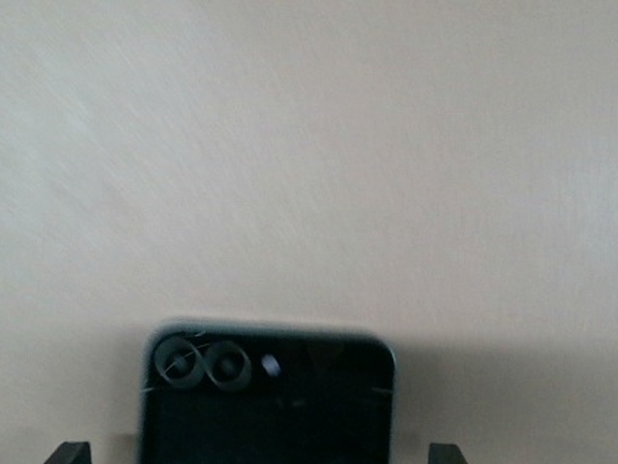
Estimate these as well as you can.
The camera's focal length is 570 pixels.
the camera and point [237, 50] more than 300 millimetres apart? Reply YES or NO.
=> NO
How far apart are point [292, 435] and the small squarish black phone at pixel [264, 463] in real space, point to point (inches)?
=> 0.4 inches
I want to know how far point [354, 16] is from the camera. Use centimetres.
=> 17.5 centimetres
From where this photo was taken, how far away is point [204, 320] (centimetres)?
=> 16.7 centimetres
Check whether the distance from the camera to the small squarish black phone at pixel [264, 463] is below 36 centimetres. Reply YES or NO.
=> YES
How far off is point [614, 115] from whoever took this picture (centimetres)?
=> 18.3 centimetres
